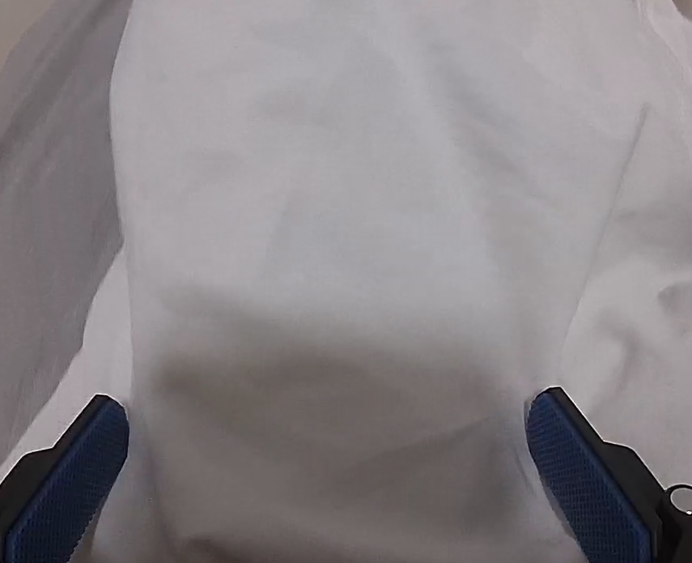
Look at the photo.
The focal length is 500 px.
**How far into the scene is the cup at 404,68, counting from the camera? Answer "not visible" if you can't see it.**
not visible

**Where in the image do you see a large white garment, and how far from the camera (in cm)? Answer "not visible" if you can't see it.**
371,155, 12.8cm

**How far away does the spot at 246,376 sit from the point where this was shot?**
11.2cm

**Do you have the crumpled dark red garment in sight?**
No

